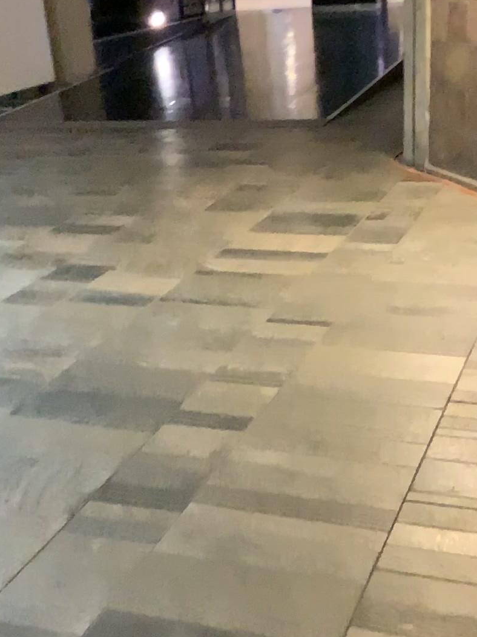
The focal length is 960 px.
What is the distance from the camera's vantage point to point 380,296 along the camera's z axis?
14.1ft

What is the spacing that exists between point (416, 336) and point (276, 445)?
3.32ft

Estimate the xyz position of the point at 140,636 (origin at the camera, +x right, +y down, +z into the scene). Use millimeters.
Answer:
(-234, 755, 2243)

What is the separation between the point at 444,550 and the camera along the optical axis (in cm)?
247

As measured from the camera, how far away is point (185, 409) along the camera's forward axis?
3.36 metres

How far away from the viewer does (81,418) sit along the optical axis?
337 centimetres

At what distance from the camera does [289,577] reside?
2.42 meters

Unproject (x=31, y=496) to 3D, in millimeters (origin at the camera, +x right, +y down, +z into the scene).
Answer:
(-631, 539, 2907)

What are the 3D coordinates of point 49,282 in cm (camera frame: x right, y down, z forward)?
(-94, -18, 482)

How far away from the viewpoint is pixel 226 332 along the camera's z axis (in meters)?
4.02

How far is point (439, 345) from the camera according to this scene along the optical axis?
372 cm

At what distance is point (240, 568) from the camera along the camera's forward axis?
2.47 meters

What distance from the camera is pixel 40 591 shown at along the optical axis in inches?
96.3
